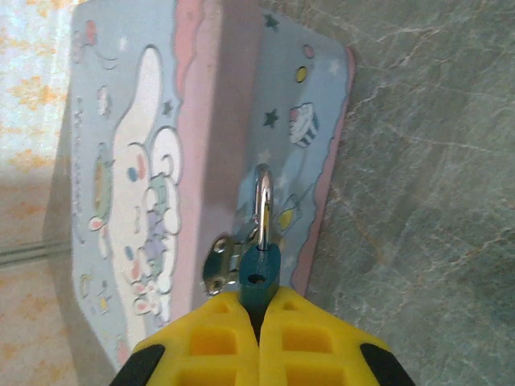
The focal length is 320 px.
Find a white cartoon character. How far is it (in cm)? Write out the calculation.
Location: (302, 125)
Edges: (303, 104), (303, 147)
Size in the image = 147 - 104 = 43 px
Actual size ≈ 1.6 cm
Distance from the camera = focal length · actual size / size in the image = 320 · 1.6 / 43 = 11.9 cm
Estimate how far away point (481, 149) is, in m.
0.104
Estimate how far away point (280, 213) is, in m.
0.126
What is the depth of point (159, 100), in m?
0.103
